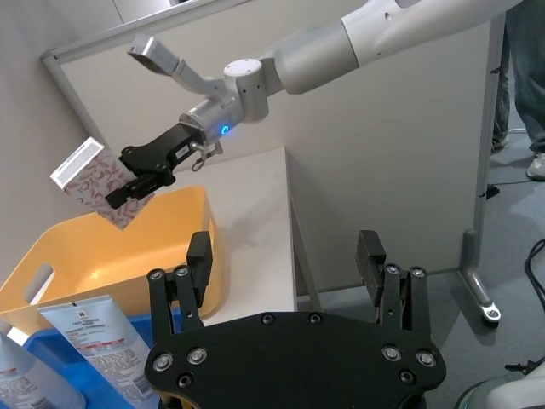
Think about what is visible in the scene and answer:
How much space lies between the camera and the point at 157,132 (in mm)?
803

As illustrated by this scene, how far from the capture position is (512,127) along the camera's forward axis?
6.526 feet

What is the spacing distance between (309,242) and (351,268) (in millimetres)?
193

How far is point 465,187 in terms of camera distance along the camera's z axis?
3.119ft

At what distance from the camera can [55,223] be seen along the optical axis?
2.128 ft

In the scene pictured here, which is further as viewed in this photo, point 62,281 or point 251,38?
point 251,38

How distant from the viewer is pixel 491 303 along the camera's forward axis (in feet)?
3.501

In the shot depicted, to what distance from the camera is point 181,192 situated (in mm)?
506

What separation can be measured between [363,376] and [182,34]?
0.734 meters

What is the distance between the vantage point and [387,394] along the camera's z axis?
98 mm

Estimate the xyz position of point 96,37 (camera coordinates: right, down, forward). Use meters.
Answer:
(-0.356, -0.340, 0.674)

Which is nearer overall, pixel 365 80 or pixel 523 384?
pixel 523 384

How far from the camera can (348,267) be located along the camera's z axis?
1110 millimetres

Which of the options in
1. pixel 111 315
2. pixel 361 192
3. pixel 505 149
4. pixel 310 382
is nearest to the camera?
pixel 310 382

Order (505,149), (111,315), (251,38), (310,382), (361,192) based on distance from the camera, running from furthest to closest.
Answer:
1. (505,149)
2. (361,192)
3. (251,38)
4. (111,315)
5. (310,382)

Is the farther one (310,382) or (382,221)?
(382,221)

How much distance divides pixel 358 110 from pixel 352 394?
2.562ft

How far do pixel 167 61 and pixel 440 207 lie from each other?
88.6cm

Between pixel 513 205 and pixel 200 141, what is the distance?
63.60 inches

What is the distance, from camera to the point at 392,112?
31.85 inches

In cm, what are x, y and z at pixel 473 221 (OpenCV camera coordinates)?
(62.1, 4.9, 102.6)

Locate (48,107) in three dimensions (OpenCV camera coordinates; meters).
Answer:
(-0.466, -0.204, 0.693)

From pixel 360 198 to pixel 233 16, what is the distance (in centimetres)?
56.7
